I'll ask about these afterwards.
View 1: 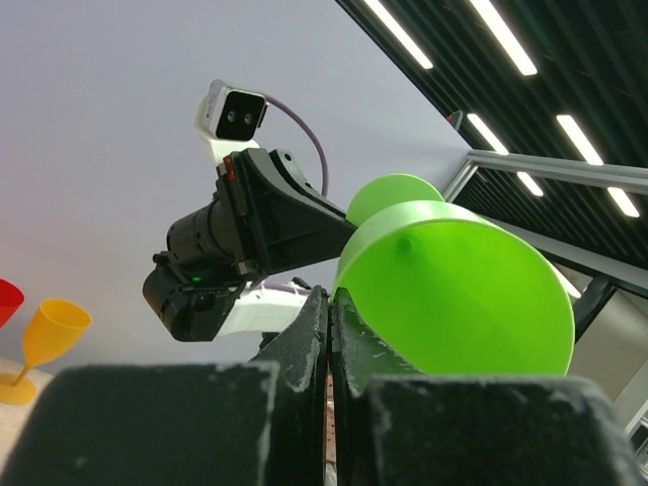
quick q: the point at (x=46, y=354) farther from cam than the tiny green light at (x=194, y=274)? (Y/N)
Y.
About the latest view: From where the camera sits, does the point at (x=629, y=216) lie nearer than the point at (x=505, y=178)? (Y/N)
Y.
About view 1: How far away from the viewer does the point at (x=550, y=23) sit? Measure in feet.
6.8 ft.
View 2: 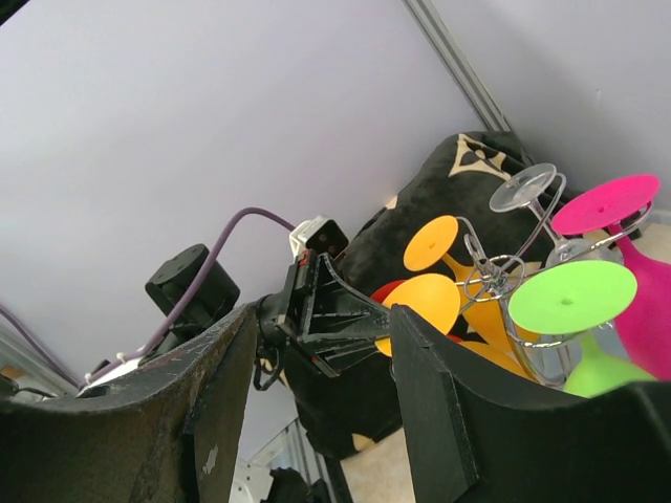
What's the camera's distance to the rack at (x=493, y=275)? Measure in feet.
1.2 ft.
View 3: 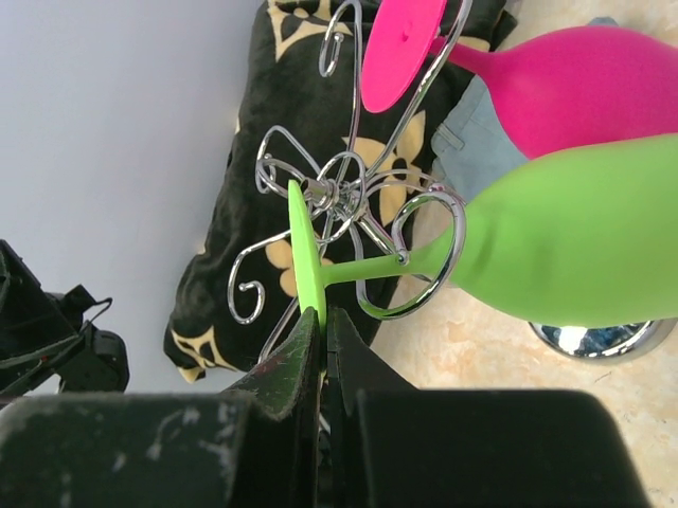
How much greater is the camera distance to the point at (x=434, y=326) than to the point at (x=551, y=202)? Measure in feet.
1.4 ft.
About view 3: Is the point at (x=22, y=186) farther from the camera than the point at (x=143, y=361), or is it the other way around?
The point at (x=143, y=361).
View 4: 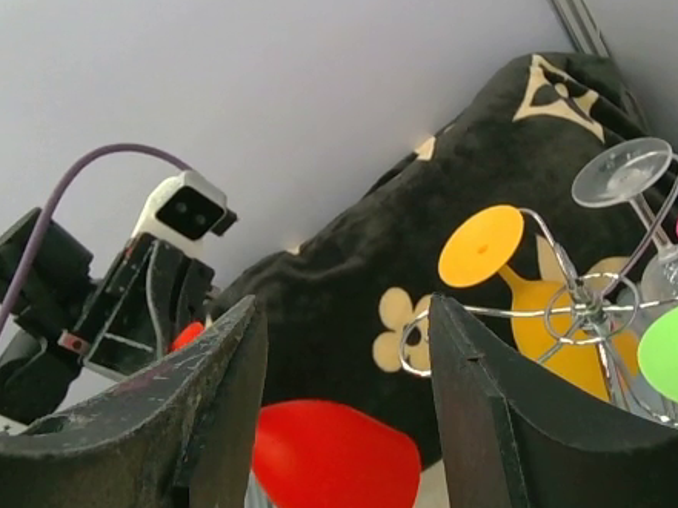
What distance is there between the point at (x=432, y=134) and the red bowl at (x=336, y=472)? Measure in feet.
1.9 ft.
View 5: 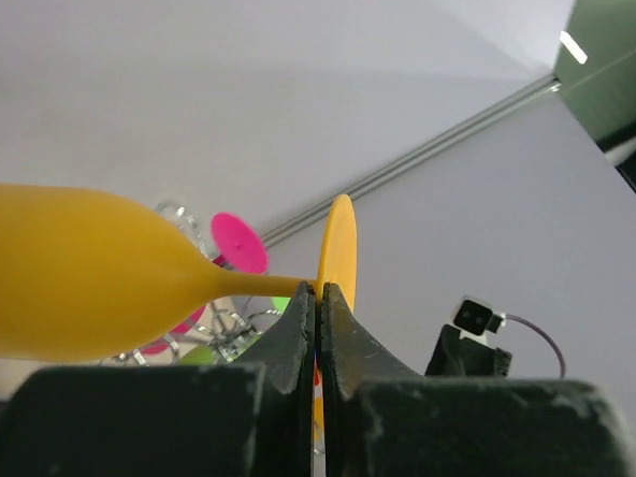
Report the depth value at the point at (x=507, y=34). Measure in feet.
2.5 ft.
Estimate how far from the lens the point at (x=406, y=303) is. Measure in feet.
3.3 ft.
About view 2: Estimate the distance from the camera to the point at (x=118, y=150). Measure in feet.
2.4 ft.
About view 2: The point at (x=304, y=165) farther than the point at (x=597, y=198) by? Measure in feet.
1.6 ft.
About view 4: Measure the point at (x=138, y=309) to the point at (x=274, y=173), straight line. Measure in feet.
1.4 ft.
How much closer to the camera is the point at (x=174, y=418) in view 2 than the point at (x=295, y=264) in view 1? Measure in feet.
0.8 ft.
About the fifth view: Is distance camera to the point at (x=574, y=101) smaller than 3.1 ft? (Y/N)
N.
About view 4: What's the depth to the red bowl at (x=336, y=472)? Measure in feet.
1.2 ft.
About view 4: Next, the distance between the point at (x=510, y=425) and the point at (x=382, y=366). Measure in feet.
2.1 ft.
